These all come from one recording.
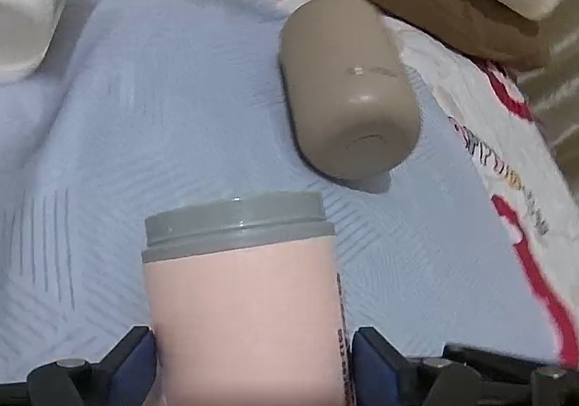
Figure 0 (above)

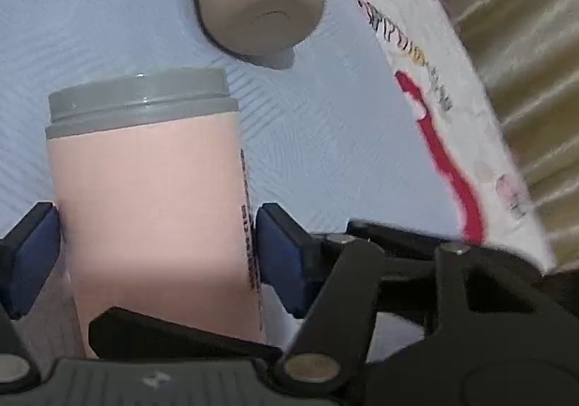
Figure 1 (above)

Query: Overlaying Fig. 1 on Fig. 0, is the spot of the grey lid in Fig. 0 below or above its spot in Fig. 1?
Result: below
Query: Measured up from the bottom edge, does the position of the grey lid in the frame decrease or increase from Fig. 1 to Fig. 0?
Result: decrease
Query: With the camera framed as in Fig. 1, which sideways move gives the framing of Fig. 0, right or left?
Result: left
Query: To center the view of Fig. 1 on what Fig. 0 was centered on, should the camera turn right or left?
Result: left
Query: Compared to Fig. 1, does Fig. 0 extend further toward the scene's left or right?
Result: left
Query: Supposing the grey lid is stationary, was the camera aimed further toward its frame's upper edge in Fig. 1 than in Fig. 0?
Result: no
